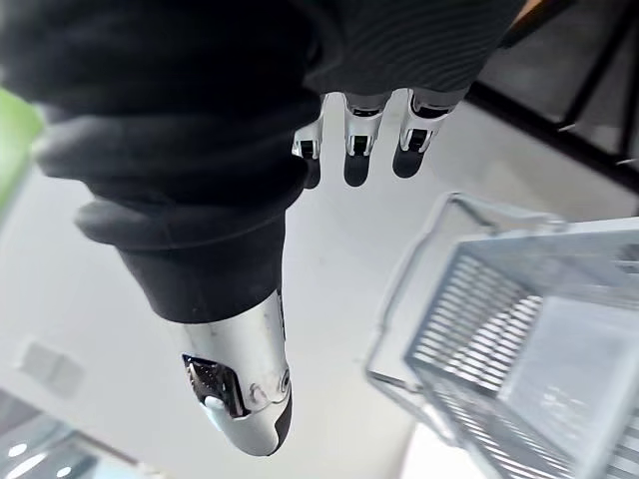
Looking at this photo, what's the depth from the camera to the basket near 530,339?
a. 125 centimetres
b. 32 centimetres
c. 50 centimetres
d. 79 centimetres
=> c.
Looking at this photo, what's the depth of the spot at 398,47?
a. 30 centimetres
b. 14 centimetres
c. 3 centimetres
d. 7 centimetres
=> d.
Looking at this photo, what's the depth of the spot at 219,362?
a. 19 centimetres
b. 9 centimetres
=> b.
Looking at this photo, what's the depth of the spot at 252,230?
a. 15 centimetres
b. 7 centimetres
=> b.
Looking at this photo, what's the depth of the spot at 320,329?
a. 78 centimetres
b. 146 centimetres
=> a.
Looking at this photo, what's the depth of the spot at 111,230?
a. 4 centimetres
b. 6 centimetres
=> b.
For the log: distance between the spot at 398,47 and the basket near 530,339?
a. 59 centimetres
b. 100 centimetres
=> a.
